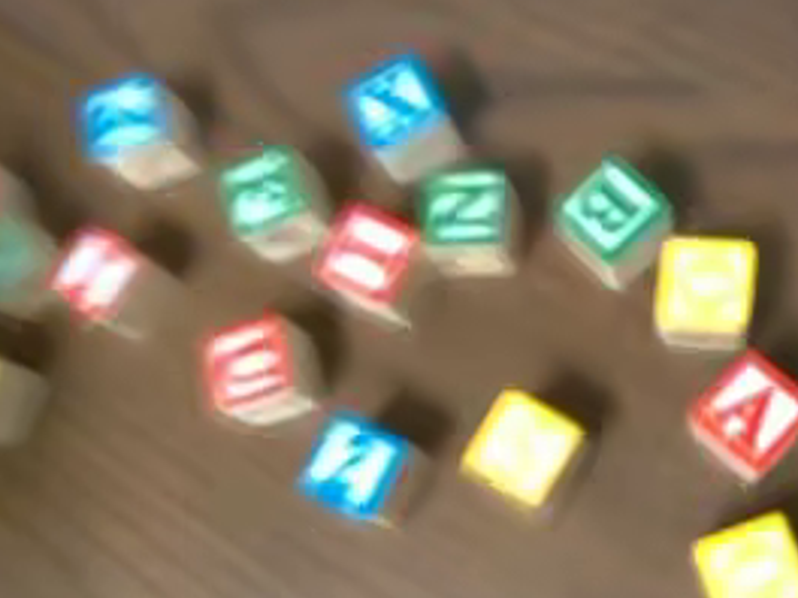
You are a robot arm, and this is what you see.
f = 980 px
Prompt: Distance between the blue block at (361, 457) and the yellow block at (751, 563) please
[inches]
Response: roughly 5.4 inches

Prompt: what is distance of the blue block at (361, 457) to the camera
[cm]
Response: roughly 34.5 centimetres

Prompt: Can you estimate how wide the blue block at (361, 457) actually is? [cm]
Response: roughly 3.2 centimetres

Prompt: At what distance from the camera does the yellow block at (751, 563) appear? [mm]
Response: roughly 311 millimetres

